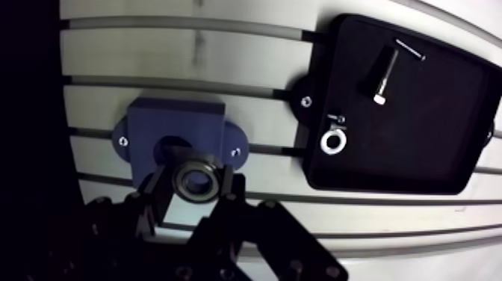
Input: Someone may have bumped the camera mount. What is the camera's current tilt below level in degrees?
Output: 64 degrees
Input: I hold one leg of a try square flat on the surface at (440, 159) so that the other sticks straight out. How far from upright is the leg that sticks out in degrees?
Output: 1 degree
